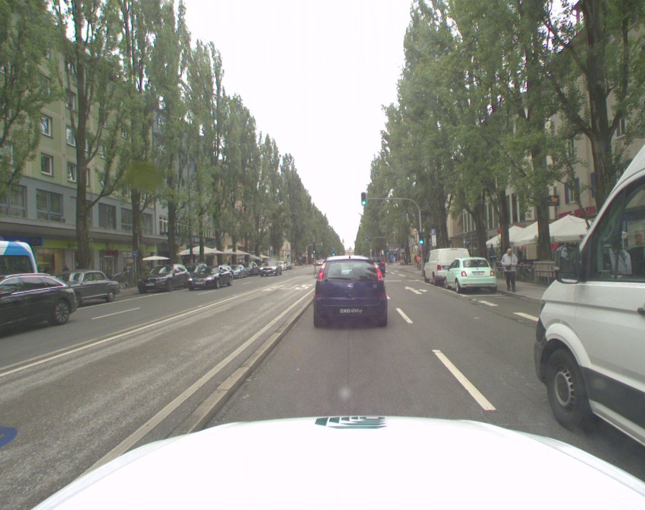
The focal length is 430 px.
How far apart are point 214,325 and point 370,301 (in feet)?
11.2

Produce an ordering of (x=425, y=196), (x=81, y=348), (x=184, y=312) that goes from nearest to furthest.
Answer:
(x=81, y=348)
(x=184, y=312)
(x=425, y=196)

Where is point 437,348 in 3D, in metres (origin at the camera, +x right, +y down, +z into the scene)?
(1.92, 1.52, 6.97)

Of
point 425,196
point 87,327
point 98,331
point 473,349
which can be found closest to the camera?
point 473,349

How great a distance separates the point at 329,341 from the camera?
794cm

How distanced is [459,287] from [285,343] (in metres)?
11.5

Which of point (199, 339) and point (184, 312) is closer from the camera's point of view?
point (199, 339)

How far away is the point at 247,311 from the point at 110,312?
6168 mm

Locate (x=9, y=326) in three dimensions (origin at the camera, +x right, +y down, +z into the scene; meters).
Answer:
(-7.34, 1.67, 10.54)

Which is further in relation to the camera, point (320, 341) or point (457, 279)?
point (457, 279)

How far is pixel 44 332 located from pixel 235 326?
17.1 feet

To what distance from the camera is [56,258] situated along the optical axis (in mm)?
34040

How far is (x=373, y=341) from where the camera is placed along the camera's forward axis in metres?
8.92

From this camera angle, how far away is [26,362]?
264 inches

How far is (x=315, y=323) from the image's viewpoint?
9.47 meters

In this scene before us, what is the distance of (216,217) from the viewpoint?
54.7 meters

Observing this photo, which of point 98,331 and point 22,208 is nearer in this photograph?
point 98,331

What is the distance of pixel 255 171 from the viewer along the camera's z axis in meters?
68.3

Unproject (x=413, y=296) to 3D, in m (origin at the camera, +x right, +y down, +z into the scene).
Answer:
(3.61, 1.59, 16.44)

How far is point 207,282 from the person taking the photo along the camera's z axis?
1034 inches

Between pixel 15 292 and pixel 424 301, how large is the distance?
1152 cm

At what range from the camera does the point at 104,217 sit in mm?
39833

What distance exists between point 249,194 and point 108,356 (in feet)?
210
